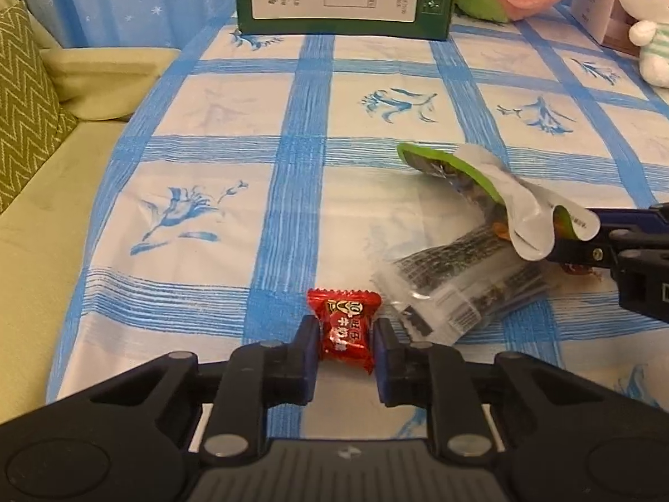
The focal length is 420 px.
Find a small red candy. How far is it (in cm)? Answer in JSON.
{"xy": [344, 331], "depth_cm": 14.8}
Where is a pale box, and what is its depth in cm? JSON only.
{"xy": [596, 1], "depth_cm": 41.1}
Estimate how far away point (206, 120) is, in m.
0.264
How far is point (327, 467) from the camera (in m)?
0.056
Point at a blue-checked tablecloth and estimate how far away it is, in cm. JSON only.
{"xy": [304, 141], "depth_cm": 25.3}
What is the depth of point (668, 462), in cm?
4.4
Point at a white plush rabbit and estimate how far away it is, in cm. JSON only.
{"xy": [666, 13], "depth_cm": 30.1}
